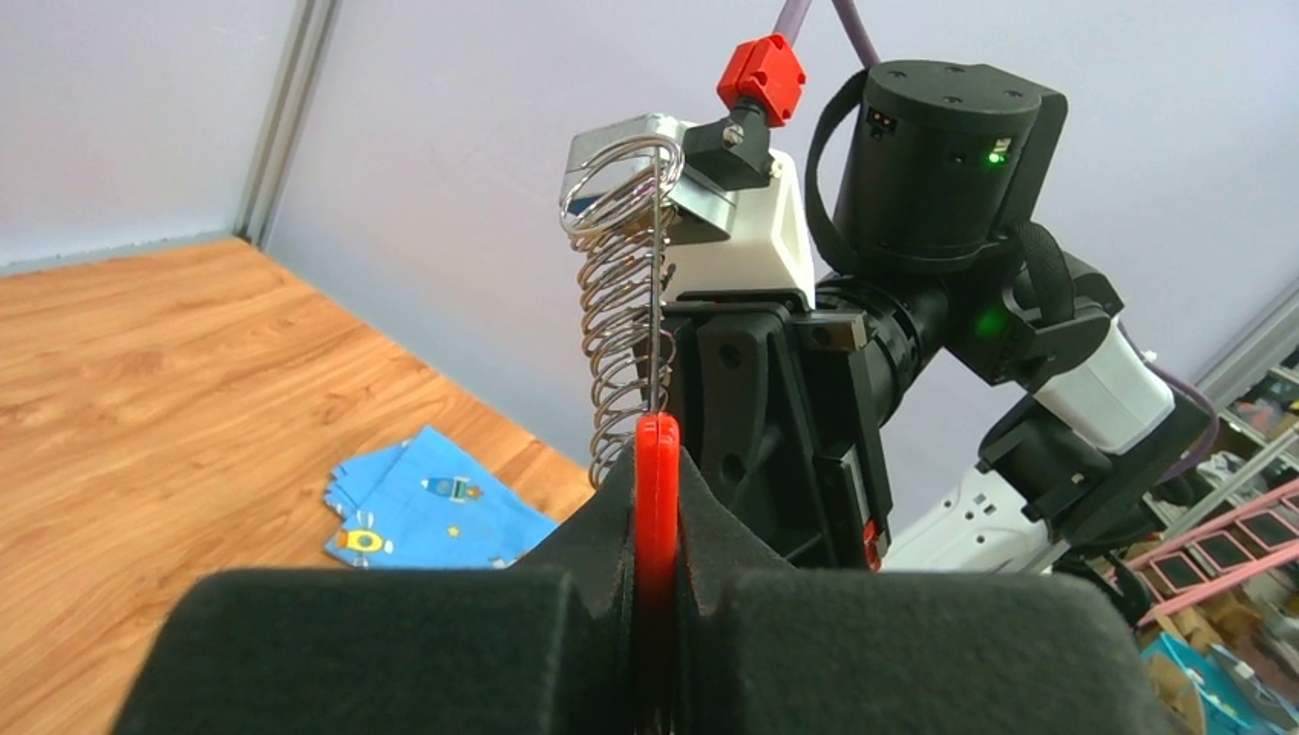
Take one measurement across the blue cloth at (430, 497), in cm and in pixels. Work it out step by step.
Actual span: about 17.0 cm
Edge pixels: (327, 497), (516, 497)
Span in pixels = 516 - 327 = 189 px
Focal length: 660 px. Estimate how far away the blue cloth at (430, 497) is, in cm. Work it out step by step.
Distance from the camera = focal length * actual span / span in pixels = 660 * 17.0 / 189 = 59.4 cm
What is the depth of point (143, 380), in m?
0.568
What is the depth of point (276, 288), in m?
0.772
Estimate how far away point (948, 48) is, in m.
0.627
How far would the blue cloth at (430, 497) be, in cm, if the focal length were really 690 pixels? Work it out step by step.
Distance from the camera = focal length * actual span / span in pixels = 690 * 17.0 / 189 = 62.1 cm
